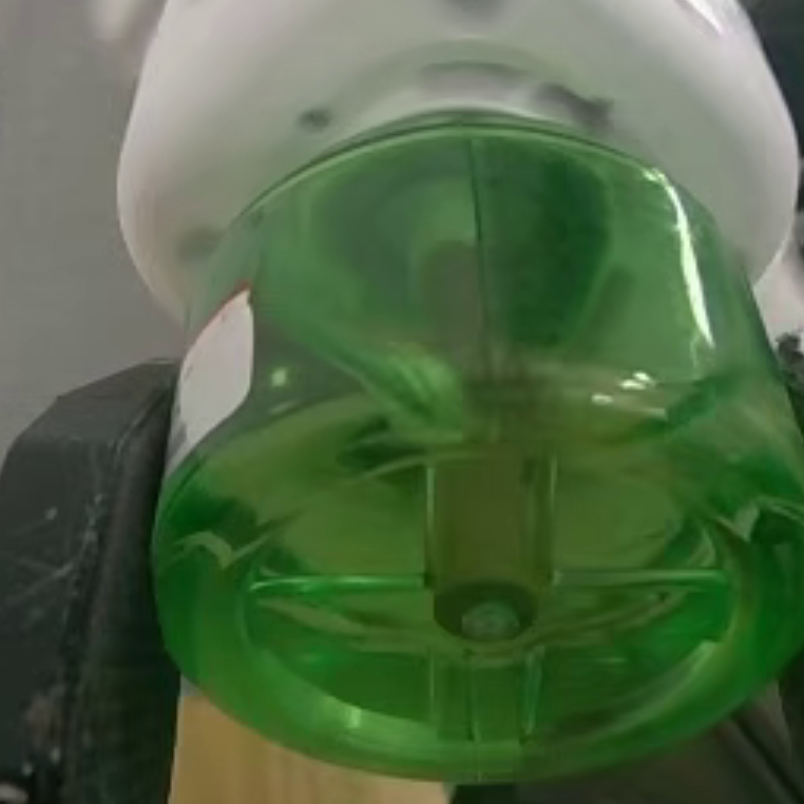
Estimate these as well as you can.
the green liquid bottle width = 3.8 cm
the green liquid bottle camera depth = 7.2 cm
